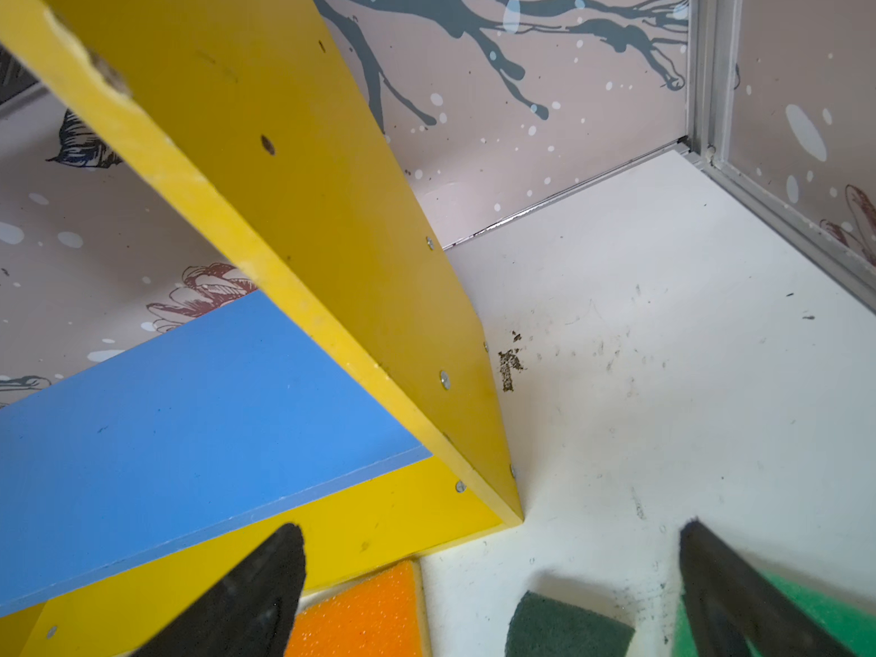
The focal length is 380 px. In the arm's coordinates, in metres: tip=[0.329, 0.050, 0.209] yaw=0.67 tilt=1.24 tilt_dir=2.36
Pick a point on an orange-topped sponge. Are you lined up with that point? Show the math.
Orange-topped sponge: at (365, 628)
Where the gripper would land, going straight down: (591, 635)
Error right in the image ≈ -0.154 m
Error up in the image ≈ 0.007 m
Image right, in the arm's axes = (cos(yaw), sin(yaw)) = (cos(0.67), sin(0.67)) = (0.784, 0.621)
Image up, in the arm's axes = (-sin(yaw), cos(yaw)) = (-0.621, 0.784)
Move = error right × image right + error up × image up = -0.154 × (0.784, 0.621) + 0.007 × (-0.621, 0.784) = (-0.125, -0.090) m
Goal = tip + move = (0.329, 0.050) + (-0.125, -0.090) = (0.204, -0.040) m
Length of the move = √((-0.125)² + (-0.090)²) = 0.154 m
Lined up (within 0.02 m)? 0.154 ≥ 0.02, so no
